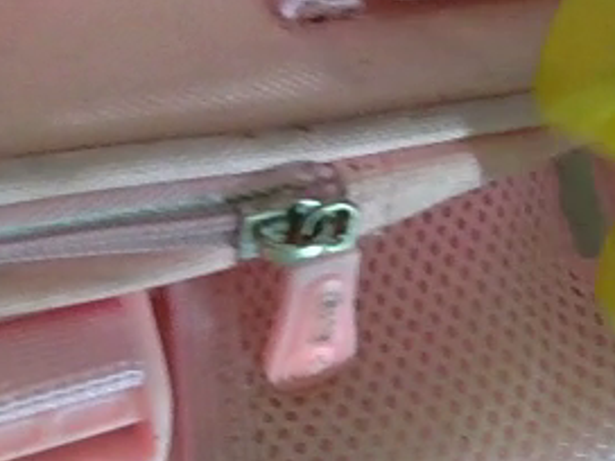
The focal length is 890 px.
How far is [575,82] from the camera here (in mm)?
84

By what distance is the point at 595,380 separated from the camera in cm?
13.5

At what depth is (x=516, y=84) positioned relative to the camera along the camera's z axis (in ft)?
0.383

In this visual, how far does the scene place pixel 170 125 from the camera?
0.102 m

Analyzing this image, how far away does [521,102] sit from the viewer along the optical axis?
117 mm
